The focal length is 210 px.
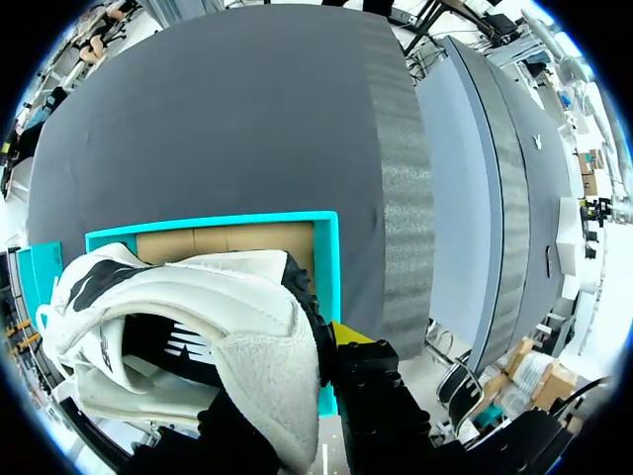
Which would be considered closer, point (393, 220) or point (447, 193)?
point (393, 220)

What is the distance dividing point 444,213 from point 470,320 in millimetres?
422

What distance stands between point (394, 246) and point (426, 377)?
174.2 cm

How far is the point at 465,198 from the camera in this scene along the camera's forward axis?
0.58 meters

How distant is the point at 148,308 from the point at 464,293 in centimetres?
83.7

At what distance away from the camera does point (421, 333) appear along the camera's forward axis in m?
0.40

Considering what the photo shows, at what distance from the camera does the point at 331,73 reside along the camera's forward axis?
1.072 ft

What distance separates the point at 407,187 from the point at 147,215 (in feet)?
1.67

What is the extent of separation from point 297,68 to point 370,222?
34.9 cm

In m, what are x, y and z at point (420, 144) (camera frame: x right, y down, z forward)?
(0.223, -0.205, 0.365)

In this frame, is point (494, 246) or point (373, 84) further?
point (494, 246)

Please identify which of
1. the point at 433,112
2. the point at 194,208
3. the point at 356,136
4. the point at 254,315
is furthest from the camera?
the point at 433,112

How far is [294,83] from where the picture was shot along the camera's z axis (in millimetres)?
320

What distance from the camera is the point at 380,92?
0.34 meters

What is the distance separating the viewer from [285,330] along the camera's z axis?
69 millimetres

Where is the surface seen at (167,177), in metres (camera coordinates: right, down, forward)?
(-0.274, -0.121, 0.306)

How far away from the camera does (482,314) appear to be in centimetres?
50.3

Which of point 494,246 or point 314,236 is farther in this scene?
point 494,246

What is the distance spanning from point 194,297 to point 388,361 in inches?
3.21

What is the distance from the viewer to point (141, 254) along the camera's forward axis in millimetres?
304

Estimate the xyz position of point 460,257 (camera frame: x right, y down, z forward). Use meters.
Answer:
(0.533, 0.056, 0.632)

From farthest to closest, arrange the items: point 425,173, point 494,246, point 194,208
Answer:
point 494,246 > point 425,173 > point 194,208

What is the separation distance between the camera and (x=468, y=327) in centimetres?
56.6
